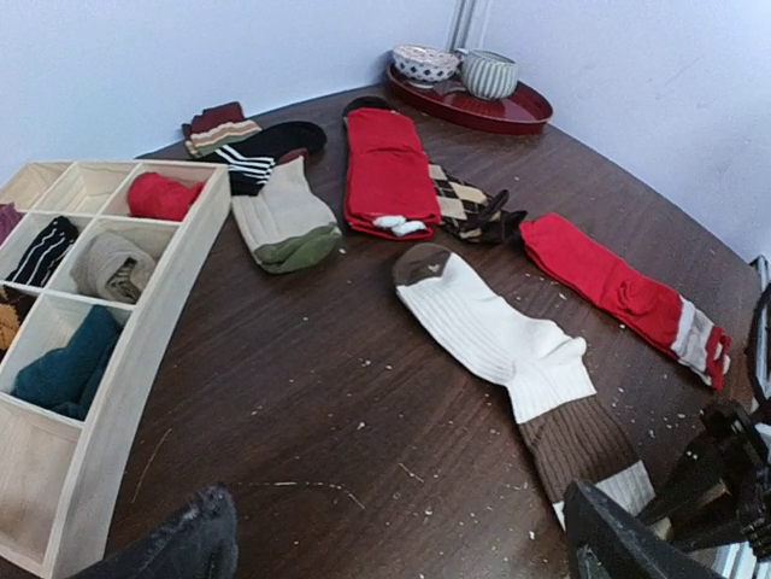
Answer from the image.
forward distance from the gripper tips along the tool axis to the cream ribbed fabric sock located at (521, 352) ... 19.1 cm.
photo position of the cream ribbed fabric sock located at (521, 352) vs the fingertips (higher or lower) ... Higher.
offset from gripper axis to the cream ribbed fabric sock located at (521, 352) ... 9.0 cm to the right, 7.3 cm down.
